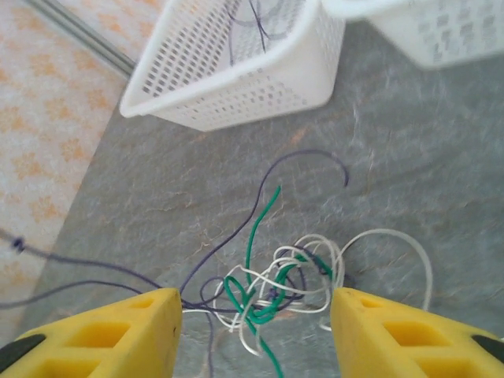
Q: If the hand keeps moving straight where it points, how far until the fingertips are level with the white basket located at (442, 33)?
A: 0.150 m
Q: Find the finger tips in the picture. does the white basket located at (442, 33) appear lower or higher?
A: Higher
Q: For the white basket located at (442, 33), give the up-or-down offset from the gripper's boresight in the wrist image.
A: Up: 0.075 m
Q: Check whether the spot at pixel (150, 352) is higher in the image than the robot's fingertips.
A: No
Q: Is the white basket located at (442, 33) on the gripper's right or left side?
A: Right
